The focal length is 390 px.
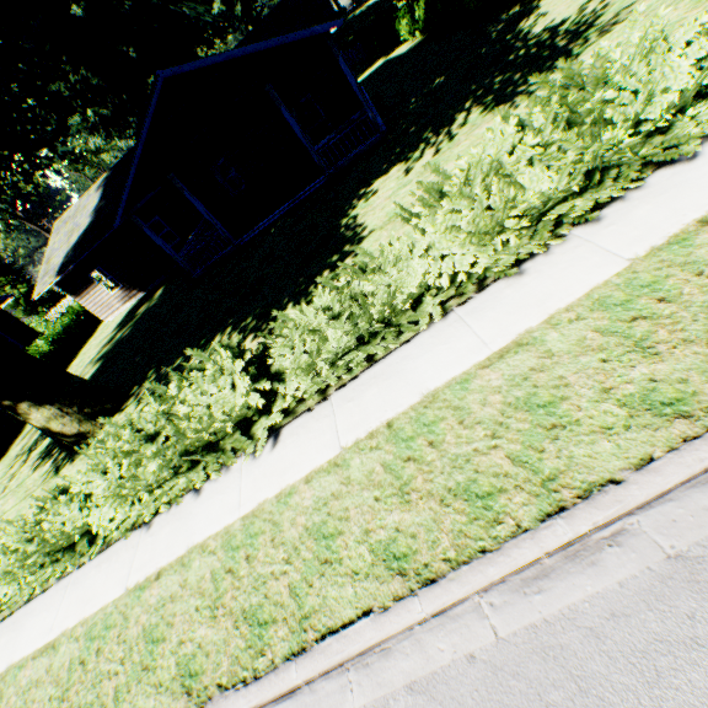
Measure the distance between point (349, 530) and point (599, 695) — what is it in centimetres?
238

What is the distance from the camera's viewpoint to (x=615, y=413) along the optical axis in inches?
132

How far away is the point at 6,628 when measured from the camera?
718 cm

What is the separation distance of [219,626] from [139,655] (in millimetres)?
1358

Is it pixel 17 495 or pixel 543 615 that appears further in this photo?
pixel 17 495

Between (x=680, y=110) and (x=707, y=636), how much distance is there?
229 inches

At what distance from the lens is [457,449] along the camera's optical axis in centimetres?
405

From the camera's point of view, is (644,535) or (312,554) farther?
(312,554)

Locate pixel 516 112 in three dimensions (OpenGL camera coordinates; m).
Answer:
(3.74, 5.54, -9.02)

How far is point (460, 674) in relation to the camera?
2.92 metres

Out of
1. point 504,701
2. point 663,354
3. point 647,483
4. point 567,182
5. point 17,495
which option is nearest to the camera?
point 504,701

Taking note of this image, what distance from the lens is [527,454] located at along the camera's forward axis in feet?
11.8

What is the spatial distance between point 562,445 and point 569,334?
1.31 metres

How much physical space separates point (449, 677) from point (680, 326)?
355 cm

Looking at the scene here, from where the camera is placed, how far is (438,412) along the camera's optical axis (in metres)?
4.53

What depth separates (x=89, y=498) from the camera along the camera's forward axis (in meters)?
6.88

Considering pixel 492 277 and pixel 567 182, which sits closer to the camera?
pixel 567 182

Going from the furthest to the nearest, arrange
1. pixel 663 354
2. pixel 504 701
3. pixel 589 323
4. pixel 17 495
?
pixel 17 495, pixel 589 323, pixel 663 354, pixel 504 701

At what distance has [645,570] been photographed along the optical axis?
269cm

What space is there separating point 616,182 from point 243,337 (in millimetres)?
8036

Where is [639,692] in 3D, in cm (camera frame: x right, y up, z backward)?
(173, -205, -234)

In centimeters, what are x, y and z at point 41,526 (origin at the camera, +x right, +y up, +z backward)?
(-561, -310, -710)

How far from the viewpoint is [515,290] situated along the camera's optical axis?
200 inches
